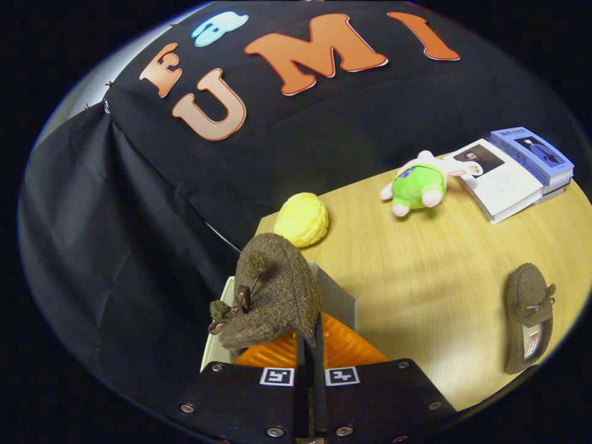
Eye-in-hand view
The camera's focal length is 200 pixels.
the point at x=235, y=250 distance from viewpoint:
109.8 cm.
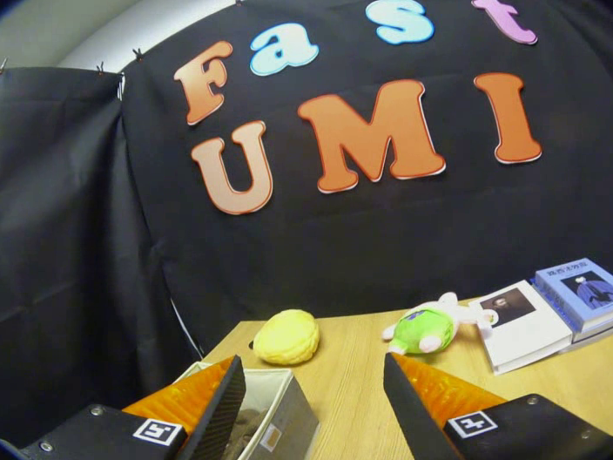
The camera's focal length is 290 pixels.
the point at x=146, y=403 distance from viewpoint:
8.2 cm.
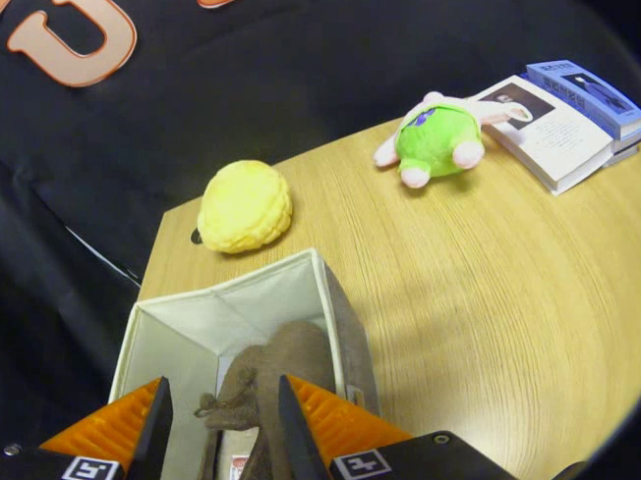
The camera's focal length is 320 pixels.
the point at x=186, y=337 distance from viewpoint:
30.9 cm.
